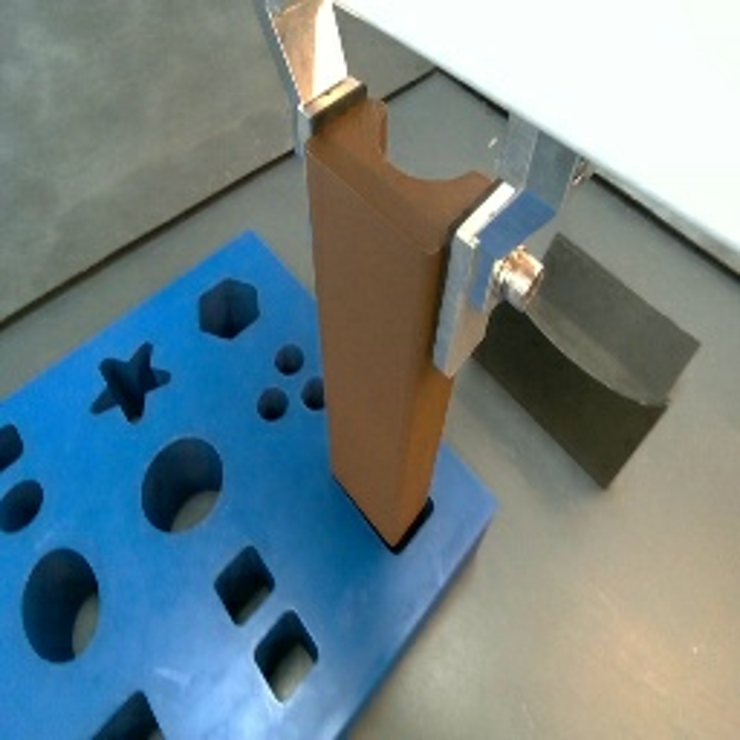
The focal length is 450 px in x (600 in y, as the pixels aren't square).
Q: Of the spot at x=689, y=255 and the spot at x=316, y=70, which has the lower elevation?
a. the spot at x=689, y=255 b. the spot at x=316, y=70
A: a.
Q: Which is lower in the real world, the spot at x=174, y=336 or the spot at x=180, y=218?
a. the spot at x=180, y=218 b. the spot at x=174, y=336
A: a.
